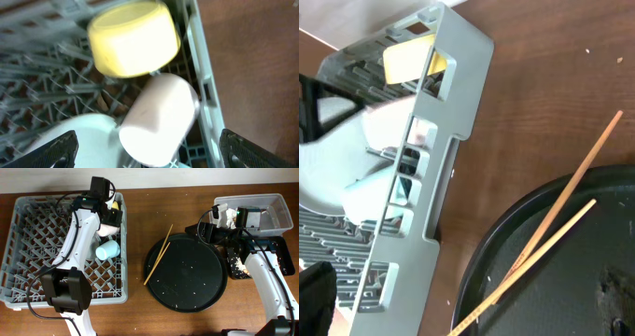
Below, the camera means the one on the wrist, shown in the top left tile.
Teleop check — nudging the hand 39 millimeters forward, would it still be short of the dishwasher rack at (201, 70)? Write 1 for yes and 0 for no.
1
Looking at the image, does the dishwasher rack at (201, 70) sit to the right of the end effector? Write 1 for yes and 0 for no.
1
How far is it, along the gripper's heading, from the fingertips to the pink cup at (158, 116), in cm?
Close to 4.3 centimeters.
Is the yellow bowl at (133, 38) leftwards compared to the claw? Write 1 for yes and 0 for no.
1
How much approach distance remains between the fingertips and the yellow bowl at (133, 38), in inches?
3.1 inches from the fingertips.
